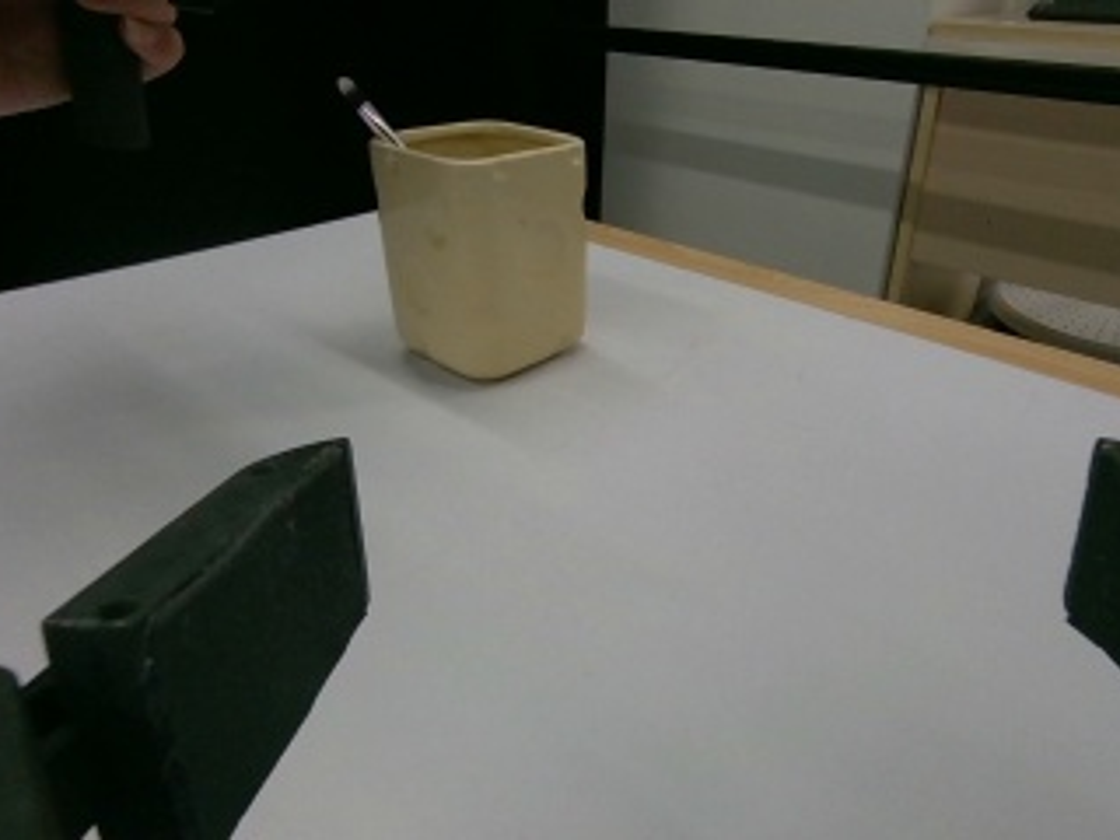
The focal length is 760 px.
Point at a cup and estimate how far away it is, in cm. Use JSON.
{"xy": [481, 187], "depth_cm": 32.5}
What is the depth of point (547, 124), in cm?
147.4
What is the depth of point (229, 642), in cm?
6.4
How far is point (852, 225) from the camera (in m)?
1.540
